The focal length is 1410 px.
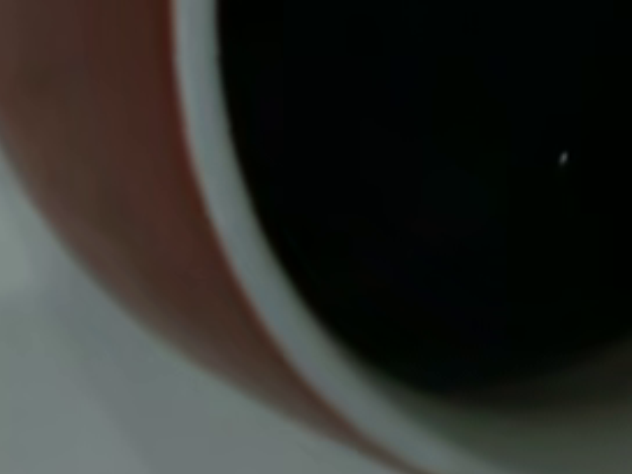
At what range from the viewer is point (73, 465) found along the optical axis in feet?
0.664

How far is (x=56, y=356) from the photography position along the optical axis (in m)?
0.198

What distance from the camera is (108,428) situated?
203 millimetres

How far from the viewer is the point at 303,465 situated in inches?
8.48

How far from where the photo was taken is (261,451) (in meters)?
0.212

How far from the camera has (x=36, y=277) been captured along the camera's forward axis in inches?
7.66

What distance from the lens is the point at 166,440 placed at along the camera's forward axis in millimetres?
207

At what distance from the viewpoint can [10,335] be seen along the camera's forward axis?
19.5cm

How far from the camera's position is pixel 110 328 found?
200mm
